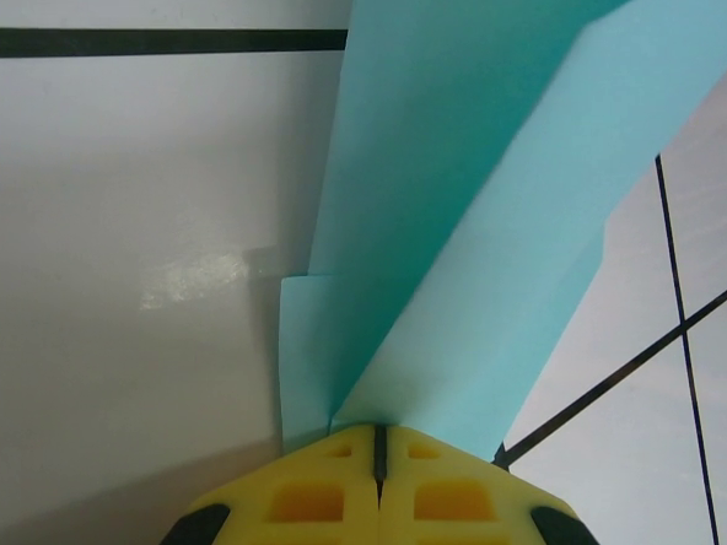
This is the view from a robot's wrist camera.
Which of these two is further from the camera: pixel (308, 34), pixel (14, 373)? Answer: Pixel (308, 34)
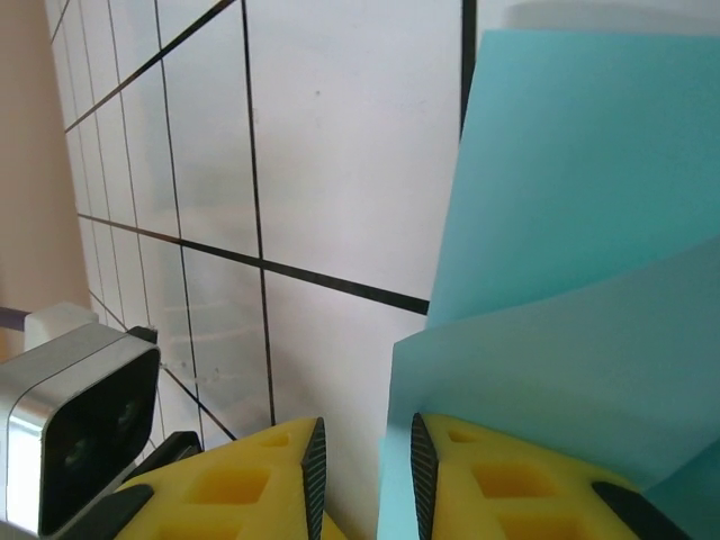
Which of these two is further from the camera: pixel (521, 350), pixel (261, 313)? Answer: Pixel (261, 313)
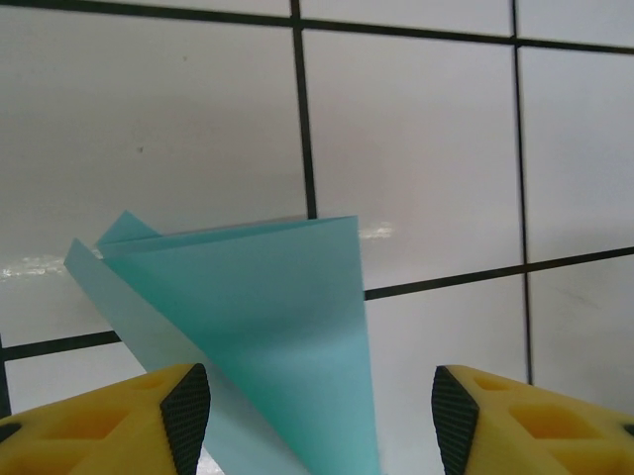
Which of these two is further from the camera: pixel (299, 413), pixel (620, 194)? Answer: Pixel (620, 194)
